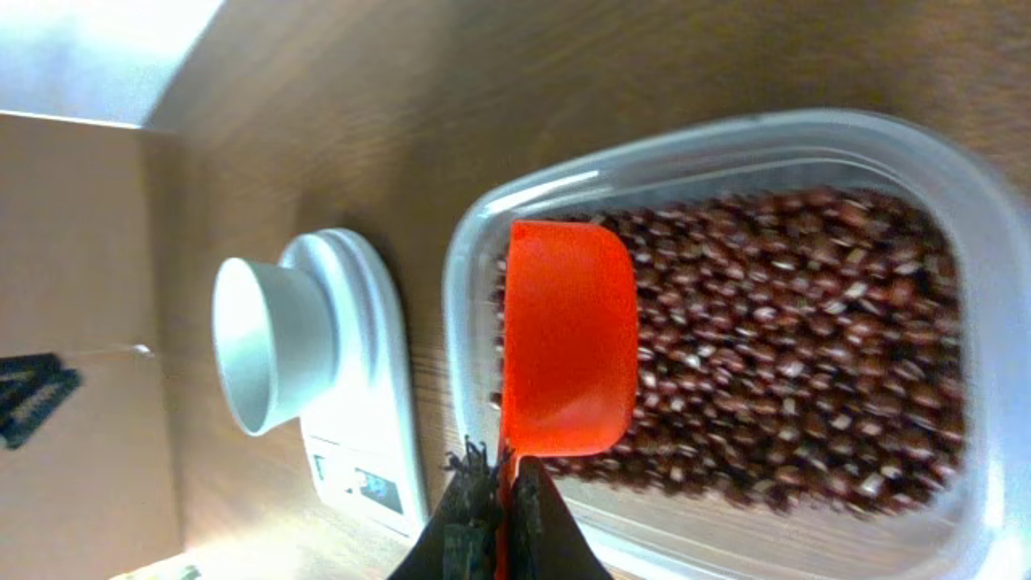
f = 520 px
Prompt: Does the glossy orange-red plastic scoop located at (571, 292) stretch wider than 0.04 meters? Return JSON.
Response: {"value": false}

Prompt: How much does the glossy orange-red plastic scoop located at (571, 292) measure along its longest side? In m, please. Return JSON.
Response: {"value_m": 0.049}

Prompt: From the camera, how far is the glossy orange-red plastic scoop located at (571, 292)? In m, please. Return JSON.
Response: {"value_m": 0.107}

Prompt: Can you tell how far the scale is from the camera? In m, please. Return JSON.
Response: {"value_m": 0.363}

